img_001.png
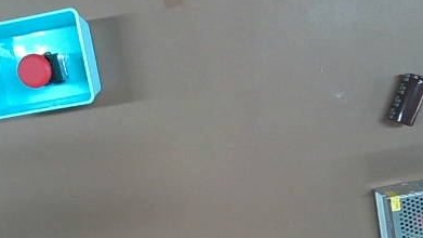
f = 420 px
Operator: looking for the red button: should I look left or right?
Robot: left
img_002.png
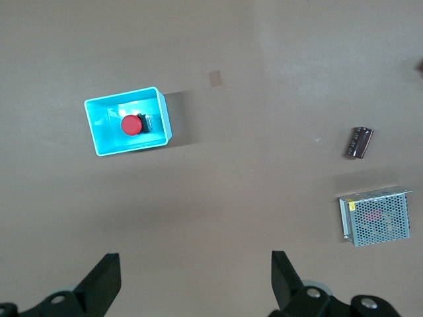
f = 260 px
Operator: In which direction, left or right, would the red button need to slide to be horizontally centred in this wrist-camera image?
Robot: right
